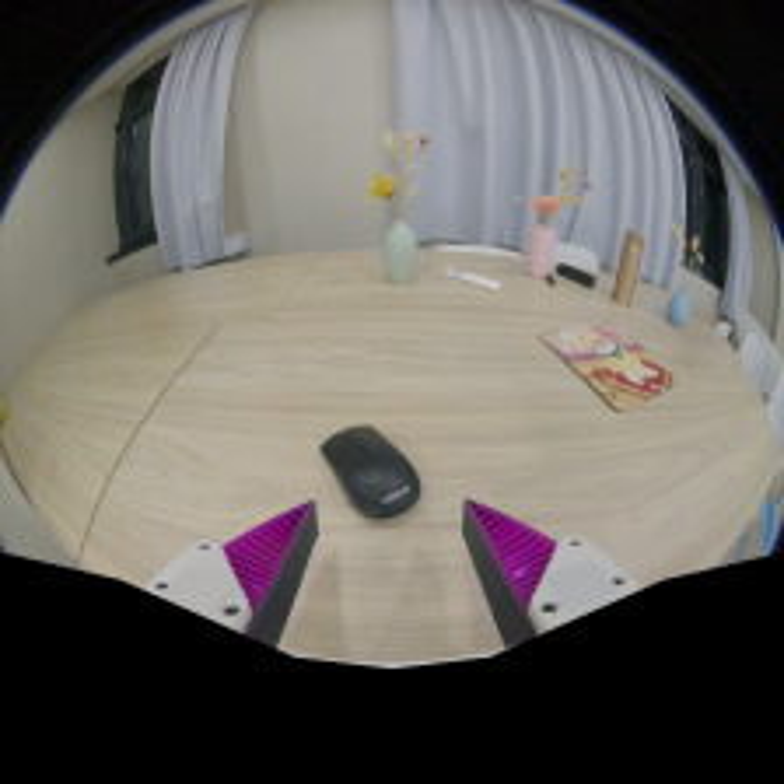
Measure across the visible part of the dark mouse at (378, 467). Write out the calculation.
Physical size ~ 5.1 cm
Edge pixels: (345, 486), (400, 456)
Size in the image = sqrt((400 - 345)**2 + (486 - 456)**2) = 63 px
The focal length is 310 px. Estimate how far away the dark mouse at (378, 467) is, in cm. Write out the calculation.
Depth = focal length * physical size / size in the image = 310 * 5.1 / 63 = 25.1 cm
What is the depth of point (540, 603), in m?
0.063
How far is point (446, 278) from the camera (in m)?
0.668
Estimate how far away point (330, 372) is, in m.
0.394
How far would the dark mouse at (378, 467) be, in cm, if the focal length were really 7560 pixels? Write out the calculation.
Depth = focal length * physical size / size in the image = 7560 * 5.1 / 63 = 612.0 cm
